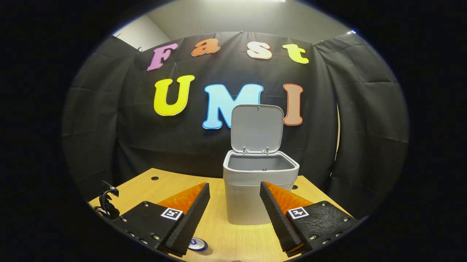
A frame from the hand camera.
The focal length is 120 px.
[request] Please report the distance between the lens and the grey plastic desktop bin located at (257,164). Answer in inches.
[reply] That's 17.8in.
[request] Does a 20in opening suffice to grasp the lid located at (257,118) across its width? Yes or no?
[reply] Yes.
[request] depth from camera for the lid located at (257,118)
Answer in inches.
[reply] The depth is 16.3in.
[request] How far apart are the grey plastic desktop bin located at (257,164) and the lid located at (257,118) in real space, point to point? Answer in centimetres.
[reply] approx 20.7cm
